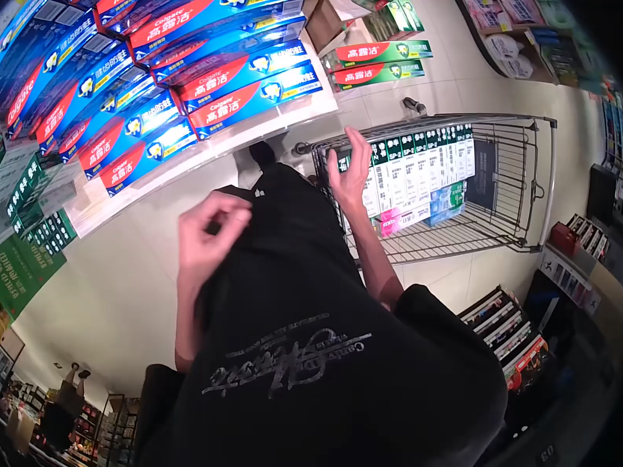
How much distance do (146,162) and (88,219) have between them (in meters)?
0.32

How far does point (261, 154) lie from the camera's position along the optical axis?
1320 mm

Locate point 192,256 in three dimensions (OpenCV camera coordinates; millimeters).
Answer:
(-138, 26, 253)

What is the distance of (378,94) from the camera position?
125.9 centimetres

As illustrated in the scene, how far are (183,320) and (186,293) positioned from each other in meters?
0.05

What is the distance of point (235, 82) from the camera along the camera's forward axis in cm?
34.2

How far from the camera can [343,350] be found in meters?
0.19

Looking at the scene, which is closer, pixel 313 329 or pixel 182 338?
pixel 313 329

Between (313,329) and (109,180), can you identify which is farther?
(109,180)

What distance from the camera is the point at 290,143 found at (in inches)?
49.80

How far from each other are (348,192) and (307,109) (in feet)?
0.69

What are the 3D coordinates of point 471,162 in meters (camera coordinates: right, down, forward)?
(0.638, -0.283, 0.763)

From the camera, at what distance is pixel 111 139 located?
0.940 ft

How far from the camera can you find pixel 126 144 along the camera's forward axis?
305 mm

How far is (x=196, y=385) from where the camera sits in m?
0.19

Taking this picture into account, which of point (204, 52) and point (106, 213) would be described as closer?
point (204, 52)

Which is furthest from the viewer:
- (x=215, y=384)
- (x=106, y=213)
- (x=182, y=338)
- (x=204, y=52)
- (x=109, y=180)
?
(x=106, y=213)

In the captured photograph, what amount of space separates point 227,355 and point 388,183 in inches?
24.64

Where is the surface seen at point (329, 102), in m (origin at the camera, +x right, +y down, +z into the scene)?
(0.046, -0.290, 0.471)

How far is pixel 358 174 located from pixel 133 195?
0.52 meters

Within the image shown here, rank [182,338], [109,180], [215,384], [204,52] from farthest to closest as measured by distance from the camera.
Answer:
[109,180] → [182,338] → [204,52] → [215,384]

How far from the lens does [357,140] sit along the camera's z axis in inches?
15.24

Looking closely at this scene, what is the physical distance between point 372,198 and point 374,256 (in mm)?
290
